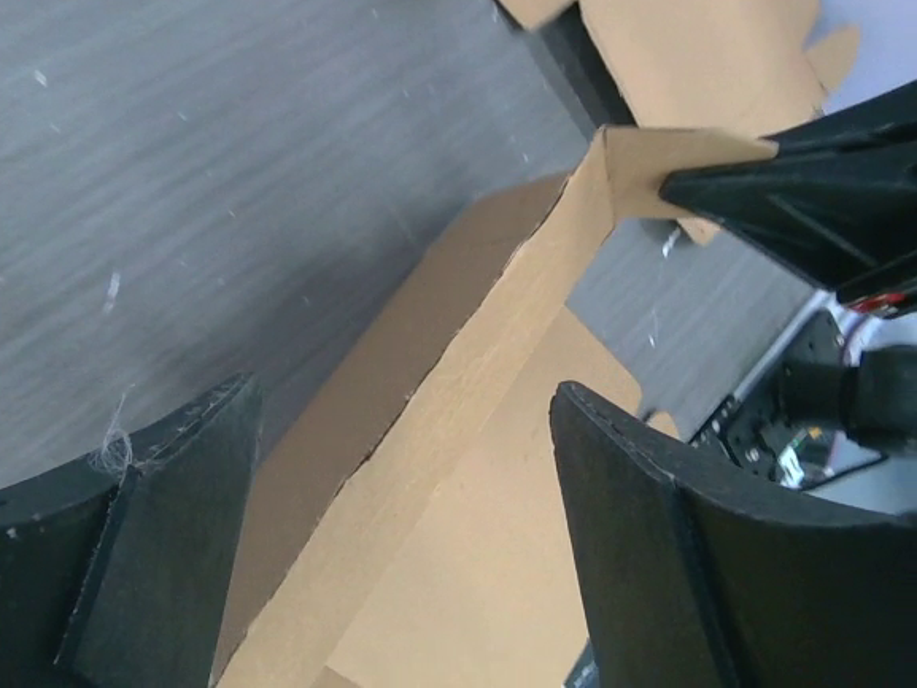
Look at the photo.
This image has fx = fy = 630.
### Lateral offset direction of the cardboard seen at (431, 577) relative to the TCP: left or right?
right

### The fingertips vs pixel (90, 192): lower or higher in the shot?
lower

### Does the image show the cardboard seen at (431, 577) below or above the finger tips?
below

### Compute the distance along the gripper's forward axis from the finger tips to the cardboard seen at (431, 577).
roughly 0.050 m

